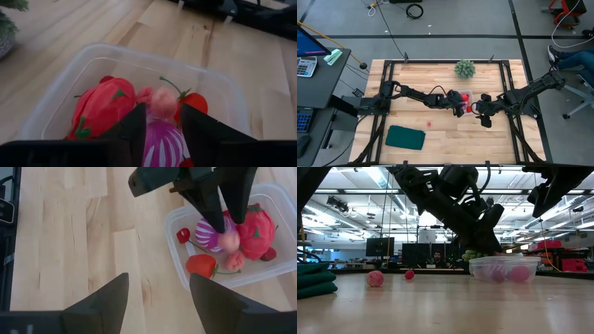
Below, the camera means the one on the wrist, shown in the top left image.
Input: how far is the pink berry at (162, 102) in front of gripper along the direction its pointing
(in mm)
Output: ~32mm
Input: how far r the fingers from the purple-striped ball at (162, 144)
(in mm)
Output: ~27mm
